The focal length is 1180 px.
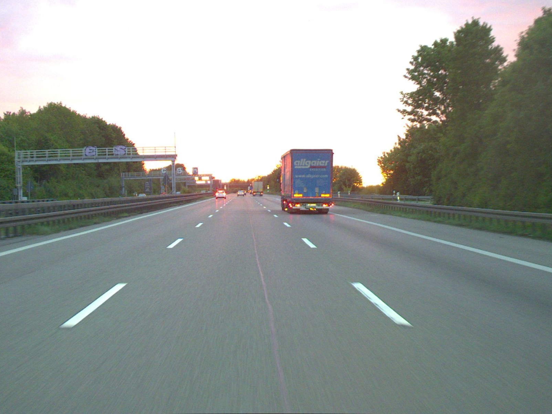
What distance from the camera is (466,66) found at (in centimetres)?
7126

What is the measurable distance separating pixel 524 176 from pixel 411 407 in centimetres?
4951

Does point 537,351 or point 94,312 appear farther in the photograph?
point 94,312

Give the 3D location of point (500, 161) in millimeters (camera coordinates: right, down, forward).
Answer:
(11611, -2344, 61256)

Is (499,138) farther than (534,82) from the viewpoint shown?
Yes

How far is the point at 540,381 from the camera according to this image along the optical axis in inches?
384

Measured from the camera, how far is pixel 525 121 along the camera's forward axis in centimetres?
5404

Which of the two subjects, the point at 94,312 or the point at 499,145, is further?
the point at 499,145

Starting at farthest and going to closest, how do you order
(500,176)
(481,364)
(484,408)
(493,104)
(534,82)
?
1. (493,104)
2. (500,176)
3. (534,82)
4. (481,364)
5. (484,408)

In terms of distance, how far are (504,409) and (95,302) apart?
30.3 feet

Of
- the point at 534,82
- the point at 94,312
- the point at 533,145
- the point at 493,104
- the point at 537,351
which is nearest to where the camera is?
the point at 537,351

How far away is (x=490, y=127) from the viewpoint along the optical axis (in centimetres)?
6843

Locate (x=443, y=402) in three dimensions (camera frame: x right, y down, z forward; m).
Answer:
(1.24, 1.44, 8.77)

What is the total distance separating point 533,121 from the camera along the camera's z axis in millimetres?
52288

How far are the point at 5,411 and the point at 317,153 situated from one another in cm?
6348

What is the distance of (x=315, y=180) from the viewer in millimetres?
71794

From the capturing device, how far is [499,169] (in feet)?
211

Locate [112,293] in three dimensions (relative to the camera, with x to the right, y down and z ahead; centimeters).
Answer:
(-252, 132, 1820)

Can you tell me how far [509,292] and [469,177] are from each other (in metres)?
54.7

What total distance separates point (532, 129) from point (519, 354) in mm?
44358

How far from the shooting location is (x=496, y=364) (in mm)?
10598

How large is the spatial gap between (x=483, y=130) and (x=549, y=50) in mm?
17366

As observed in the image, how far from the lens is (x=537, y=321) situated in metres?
14.2
